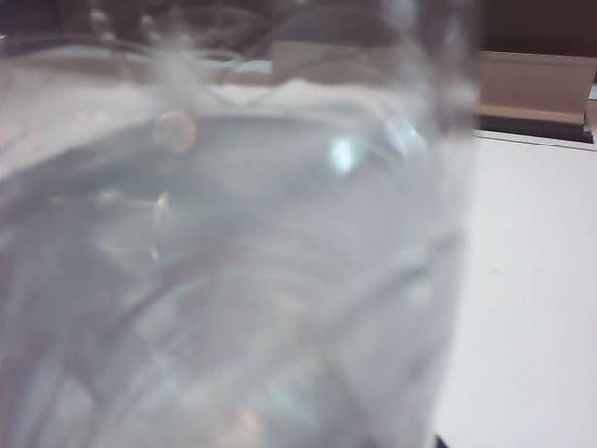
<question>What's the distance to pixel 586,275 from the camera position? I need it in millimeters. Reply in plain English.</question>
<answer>The depth is 239 millimeters.</answer>
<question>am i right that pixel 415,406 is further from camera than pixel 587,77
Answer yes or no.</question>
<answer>no</answer>
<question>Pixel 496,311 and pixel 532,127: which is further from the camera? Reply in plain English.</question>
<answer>It would be pixel 532,127.</answer>
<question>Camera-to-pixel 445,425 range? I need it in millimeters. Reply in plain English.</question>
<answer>About 169 millimeters from the camera.</answer>
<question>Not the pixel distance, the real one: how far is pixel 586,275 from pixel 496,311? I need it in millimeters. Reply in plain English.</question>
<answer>That's roughly 65 millimeters.</answer>
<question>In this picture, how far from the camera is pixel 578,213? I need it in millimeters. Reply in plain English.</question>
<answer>Around 292 millimeters.</answer>
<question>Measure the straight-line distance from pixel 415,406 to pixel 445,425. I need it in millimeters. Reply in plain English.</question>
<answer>My estimate is 13 millimeters.</answer>
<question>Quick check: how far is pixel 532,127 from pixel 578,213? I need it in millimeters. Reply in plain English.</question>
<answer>The distance is about 161 millimeters.</answer>
